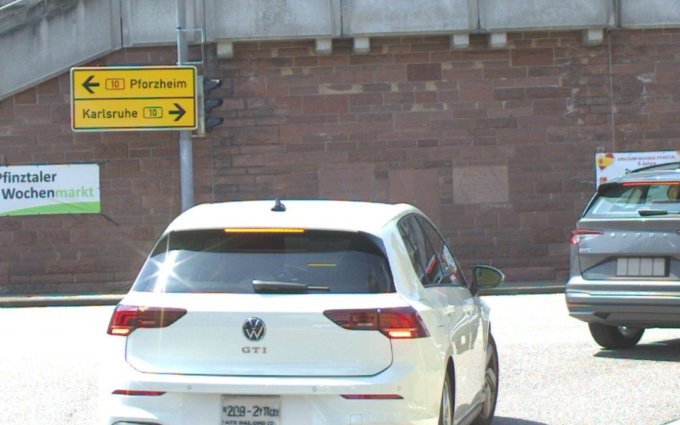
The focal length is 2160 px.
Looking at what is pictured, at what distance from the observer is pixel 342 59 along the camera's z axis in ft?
115

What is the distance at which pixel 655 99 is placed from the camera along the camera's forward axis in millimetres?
35317

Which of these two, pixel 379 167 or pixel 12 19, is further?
pixel 12 19

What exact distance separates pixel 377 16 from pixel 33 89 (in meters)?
5.70

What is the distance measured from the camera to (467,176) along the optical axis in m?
35.2

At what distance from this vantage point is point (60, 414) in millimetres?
14429

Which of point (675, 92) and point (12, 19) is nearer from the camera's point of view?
point (675, 92)

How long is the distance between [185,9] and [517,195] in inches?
243

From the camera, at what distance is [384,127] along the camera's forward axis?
35.2m

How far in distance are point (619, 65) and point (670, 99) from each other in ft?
3.28

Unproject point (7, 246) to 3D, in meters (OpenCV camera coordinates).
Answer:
(-5.38, 0.56, 34.82)

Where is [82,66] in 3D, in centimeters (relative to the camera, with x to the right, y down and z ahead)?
(-414, -233, 3451)

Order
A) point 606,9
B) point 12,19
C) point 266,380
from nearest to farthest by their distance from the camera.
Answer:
point 266,380
point 606,9
point 12,19

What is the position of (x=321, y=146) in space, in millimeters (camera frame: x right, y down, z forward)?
(-297, -1059, 35043)

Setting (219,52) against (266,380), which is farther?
(219,52)

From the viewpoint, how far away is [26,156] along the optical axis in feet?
115

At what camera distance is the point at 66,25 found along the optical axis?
34850 mm

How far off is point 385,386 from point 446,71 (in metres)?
25.4

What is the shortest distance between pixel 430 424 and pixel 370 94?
2522 centimetres

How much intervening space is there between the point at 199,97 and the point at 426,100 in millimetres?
3731

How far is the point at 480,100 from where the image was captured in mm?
35209

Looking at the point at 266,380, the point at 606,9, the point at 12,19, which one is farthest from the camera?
the point at 12,19

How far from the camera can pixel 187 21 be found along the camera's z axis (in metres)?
34.6
